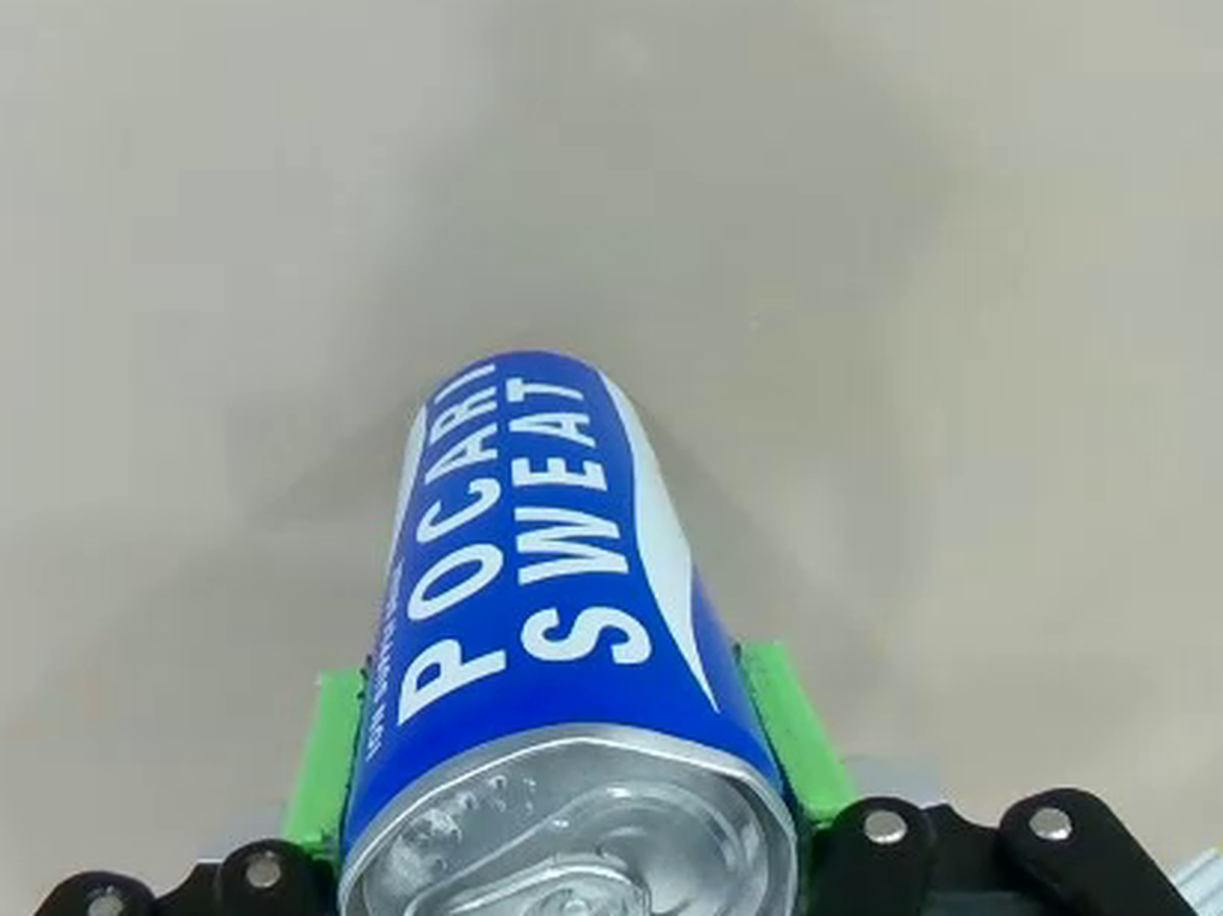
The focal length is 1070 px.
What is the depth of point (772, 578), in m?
0.250
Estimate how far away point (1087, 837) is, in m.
0.097
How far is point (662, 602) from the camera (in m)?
0.130
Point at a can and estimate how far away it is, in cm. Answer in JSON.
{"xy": [566, 872], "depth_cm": 10.7}
